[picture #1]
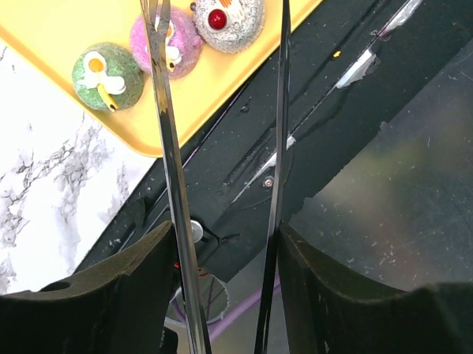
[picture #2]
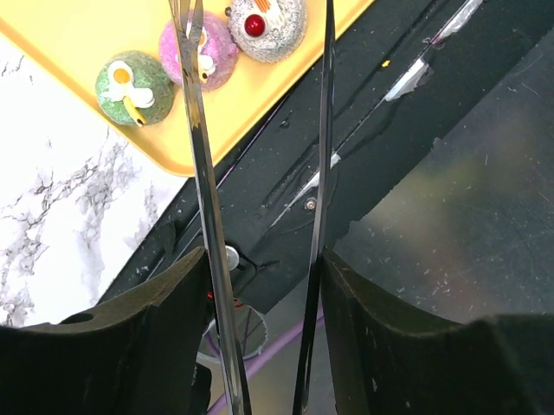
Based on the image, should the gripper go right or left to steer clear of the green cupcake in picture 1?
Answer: right
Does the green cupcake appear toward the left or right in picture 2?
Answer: left
